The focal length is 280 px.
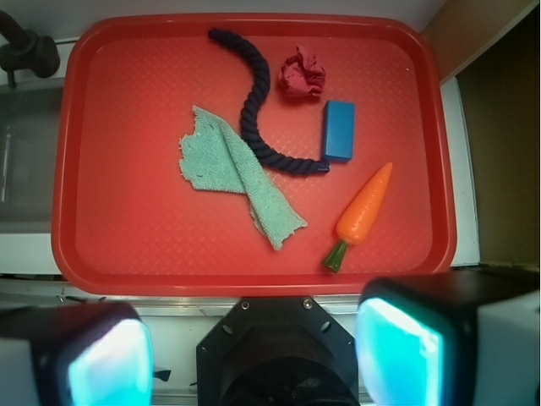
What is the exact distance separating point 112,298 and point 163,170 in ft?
0.483

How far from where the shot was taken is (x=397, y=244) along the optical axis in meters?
0.302

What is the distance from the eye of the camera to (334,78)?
0.319 m

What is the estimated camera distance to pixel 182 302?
29.5cm

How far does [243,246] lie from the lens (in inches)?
11.87

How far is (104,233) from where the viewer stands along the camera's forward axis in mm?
301

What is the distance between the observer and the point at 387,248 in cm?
30.1

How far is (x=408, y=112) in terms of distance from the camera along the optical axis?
1.041ft

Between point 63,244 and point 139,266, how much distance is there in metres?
0.084

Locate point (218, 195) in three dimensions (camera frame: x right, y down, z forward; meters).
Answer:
(-0.042, -0.012, 0.307)

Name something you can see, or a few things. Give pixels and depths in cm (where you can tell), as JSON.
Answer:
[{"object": "red paper", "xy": [302, 75], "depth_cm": 30.2}, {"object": "toy carrot", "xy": [363, 212], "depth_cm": 29.0}, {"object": "blue block", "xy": [338, 130], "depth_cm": 30.4}, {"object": "red tray", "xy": [94, 127], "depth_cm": 31.1}, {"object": "pale green cloth", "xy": [232, 173], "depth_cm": 30.4}, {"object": "dark navy rope", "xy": [254, 105]}]

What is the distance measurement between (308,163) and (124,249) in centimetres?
22.1

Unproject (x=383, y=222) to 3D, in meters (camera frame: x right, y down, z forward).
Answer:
(0.140, 0.017, 0.305)

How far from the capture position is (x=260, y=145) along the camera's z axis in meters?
0.303

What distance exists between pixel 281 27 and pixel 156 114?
0.178 m
